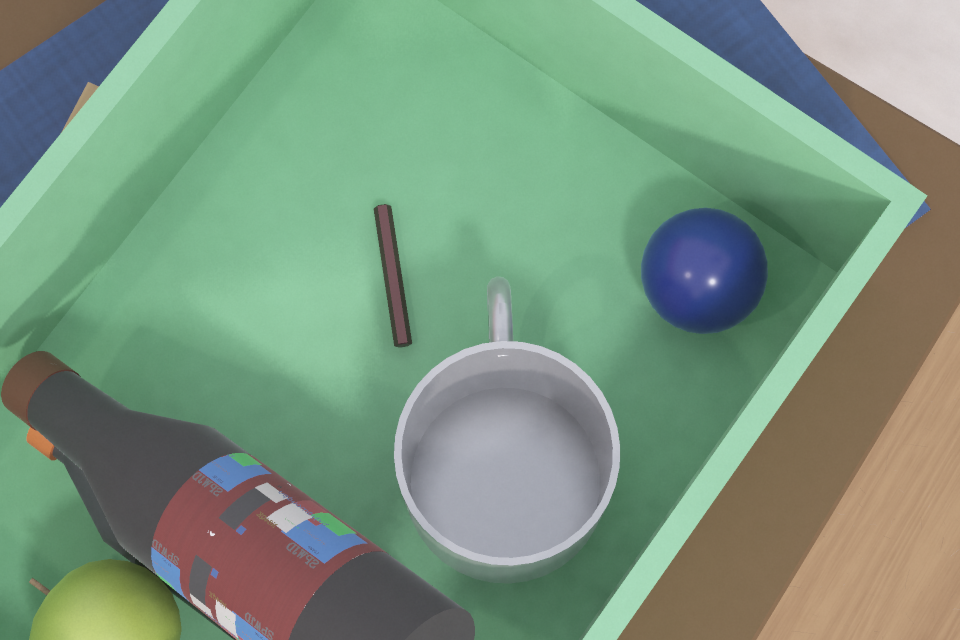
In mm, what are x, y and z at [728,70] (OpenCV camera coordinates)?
(102, -102, 744)

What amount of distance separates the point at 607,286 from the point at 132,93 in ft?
0.78

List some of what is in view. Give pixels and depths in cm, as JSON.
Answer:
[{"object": "mug", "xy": [506, 455], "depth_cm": 82.3}, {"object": "bottle", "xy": [227, 522], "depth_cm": 68.3}]

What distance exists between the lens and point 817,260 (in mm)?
846

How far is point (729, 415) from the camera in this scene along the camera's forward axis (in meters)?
0.83

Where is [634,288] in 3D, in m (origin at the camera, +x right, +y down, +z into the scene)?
(0.072, -0.015, 0.844)

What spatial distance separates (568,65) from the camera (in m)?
0.84

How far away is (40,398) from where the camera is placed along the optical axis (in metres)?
0.76

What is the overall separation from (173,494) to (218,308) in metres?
0.16

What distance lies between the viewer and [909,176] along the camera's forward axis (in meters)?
0.86

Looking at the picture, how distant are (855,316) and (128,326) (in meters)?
0.34

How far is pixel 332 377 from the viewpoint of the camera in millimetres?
836

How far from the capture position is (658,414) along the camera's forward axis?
0.83 meters

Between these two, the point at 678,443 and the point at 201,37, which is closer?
the point at 201,37

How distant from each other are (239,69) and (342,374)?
0.492ft

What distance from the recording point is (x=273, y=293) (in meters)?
0.84

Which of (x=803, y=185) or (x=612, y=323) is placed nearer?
(x=803, y=185)
